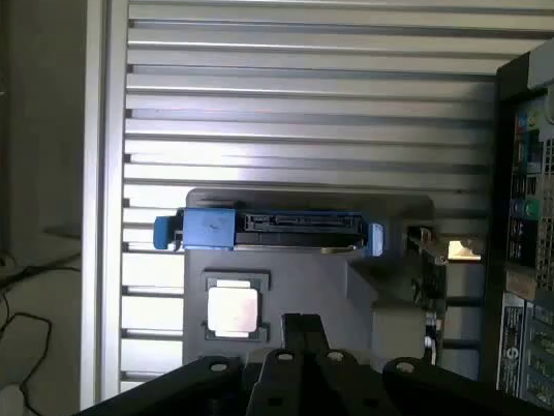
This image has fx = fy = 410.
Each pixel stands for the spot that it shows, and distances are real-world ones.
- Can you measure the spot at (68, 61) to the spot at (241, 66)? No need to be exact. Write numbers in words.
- One thousand twenty-one millimetres.
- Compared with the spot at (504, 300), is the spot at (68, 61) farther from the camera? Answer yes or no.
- Yes.
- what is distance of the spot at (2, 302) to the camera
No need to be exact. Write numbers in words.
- One thousand two hundred six millimetres.
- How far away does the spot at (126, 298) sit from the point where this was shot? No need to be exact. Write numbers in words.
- Three hundred sixty-eight millimetres.
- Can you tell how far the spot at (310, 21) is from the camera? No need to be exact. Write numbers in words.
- Three hundred fifty-seven millimetres.
